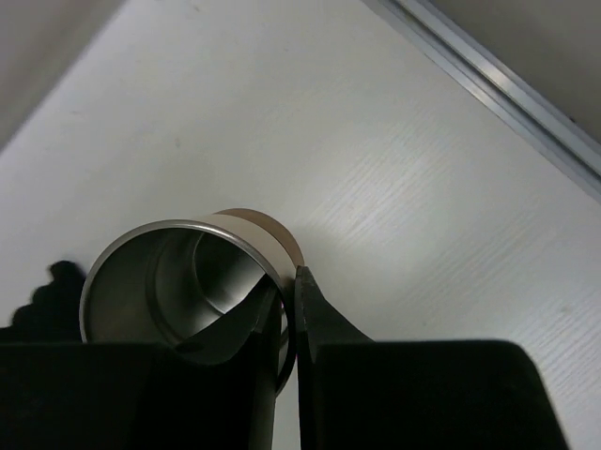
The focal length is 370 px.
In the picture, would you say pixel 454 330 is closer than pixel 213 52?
Yes

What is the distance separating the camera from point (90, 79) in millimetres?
358

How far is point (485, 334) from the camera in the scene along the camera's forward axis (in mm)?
260

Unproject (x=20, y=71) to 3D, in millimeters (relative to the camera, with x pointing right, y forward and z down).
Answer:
(-261, 339, -144)

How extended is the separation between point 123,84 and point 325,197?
8.84 inches

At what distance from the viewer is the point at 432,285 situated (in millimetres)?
271

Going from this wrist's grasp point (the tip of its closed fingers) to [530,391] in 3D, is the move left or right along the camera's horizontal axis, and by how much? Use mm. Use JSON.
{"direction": "right", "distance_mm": 25}

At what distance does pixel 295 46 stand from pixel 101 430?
0.324 metres

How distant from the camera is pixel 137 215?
0.334 m

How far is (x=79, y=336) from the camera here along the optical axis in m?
0.326

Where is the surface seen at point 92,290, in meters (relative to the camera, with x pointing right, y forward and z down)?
(-0.075, 0.132, 0.022)

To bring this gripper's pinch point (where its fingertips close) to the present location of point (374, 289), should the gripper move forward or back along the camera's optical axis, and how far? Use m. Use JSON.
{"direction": "forward", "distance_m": 0.131}

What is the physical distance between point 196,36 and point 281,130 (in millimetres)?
124

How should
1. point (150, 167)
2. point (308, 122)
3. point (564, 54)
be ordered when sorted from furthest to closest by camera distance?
1. point (150, 167)
2. point (308, 122)
3. point (564, 54)

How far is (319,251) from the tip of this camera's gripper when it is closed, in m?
0.144

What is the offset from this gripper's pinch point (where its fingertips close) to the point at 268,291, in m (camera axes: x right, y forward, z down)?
(-0.006, -0.028, 0.002)

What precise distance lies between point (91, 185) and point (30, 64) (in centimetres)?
12.3

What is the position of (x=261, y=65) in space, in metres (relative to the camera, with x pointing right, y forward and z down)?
(-0.035, 0.316, -0.139)

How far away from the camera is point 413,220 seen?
0.278m

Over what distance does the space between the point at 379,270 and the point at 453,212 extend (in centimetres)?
6.8

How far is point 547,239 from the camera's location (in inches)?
10.06

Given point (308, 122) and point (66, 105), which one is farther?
point (66, 105)

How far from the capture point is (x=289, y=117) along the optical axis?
0.306 metres

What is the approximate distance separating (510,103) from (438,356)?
292 mm

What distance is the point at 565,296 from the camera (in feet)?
0.821

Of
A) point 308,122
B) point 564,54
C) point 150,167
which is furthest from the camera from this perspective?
point 150,167

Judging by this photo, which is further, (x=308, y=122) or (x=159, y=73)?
(x=159, y=73)
